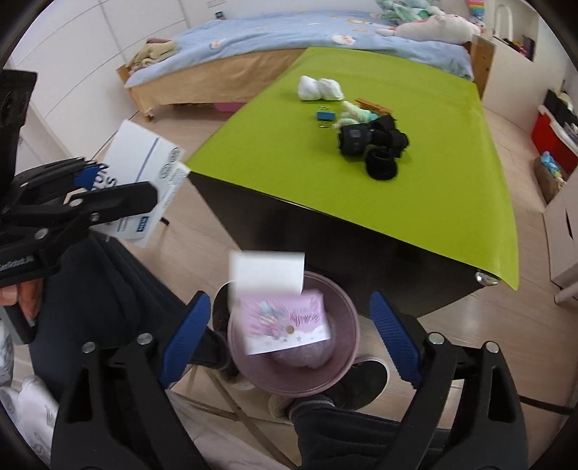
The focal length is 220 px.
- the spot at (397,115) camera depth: 0.270 m.
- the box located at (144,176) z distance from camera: 0.104 m.
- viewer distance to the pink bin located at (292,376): 0.387 m.
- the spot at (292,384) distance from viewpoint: 0.329 m.
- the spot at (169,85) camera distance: 0.879 m.
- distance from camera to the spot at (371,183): 0.214 m.
